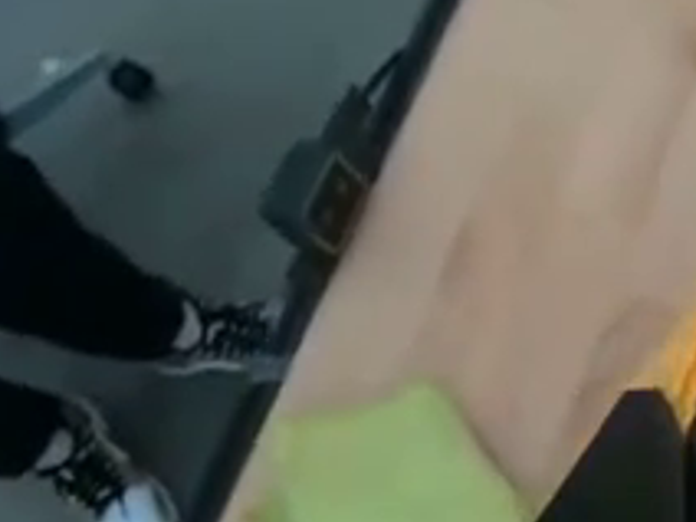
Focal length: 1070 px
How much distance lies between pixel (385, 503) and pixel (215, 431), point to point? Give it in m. 0.977 m
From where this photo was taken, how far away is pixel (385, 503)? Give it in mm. 501 mm
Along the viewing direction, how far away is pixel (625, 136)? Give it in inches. 21.8 in
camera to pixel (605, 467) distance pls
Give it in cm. 8.3 cm
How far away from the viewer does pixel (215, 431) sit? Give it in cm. 145.5 cm
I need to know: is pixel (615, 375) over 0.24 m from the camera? yes
